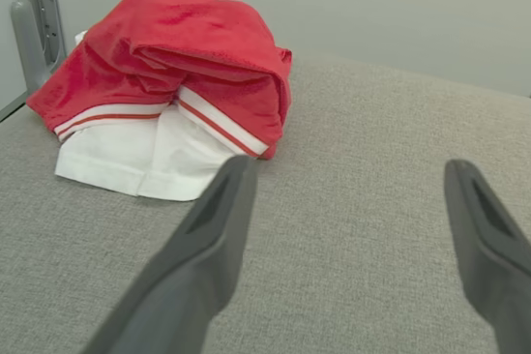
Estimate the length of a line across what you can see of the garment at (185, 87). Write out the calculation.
Actual size ≈ 16.3 cm
Opposite edges: (80, 181), (261, 20)
Size in pixels = sqrt((261 - 80)^2 + (181 - 20)^2) = 242 px
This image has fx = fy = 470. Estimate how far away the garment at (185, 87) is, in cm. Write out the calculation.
Distance = focal length * actual size / size in pixels = 470 * 16.3 / 242 = 31.7 cm
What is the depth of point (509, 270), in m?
0.075
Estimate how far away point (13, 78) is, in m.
0.801
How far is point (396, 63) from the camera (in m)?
0.897
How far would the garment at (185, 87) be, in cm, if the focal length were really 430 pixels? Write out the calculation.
Distance = focal length * actual size / size in pixels = 430 * 16.3 / 242 = 29.0 cm
